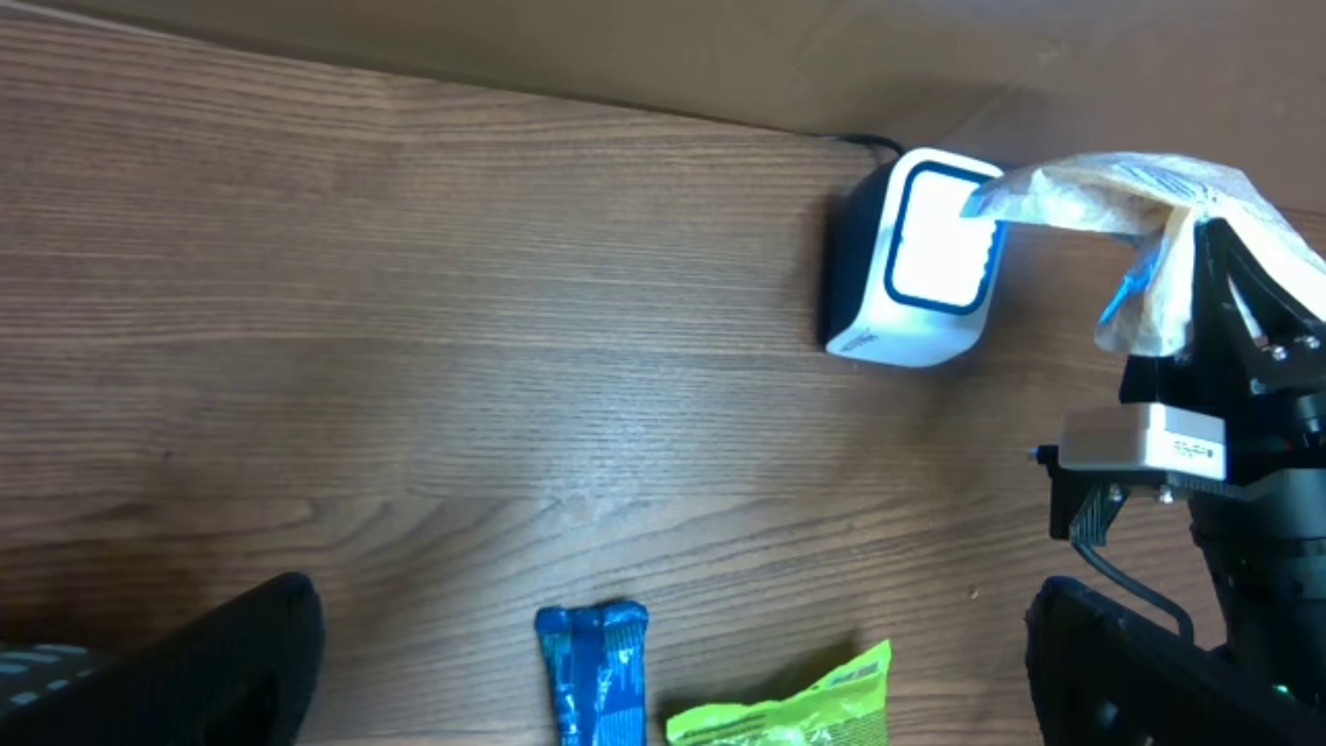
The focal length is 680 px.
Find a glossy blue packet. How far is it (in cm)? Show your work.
Location: (591, 639)
Endpoints: (550, 673), (643, 673)
Span in pixels = 643 - 550 = 93 px
True span ≈ 5.0 cm
Depth = focal length * true span / span in pixels = 680 * 5.0 / 93 = 36.6 cm
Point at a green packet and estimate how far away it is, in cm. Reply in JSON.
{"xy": [831, 715], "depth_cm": 39.0}
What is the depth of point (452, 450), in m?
0.385
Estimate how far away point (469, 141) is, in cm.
41.6
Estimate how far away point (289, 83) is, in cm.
39.1
